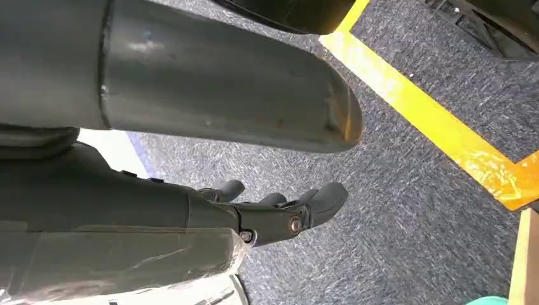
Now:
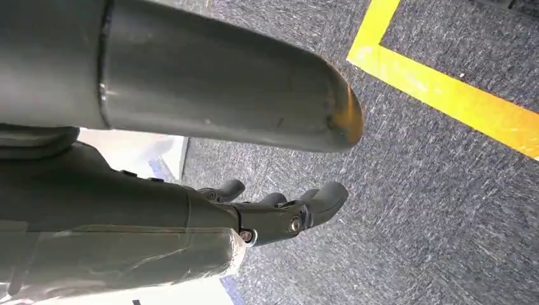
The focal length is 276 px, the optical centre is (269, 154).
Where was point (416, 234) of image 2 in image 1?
[352, 206]
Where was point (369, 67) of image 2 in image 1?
[338, 51]
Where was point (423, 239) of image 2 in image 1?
[356, 211]
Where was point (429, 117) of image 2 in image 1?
[379, 107]
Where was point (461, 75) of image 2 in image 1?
[411, 75]
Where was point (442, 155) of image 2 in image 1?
[383, 143]
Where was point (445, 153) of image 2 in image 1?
[386, 141]
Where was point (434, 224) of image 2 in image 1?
[367, 200]
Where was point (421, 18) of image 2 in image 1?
[388, 15]
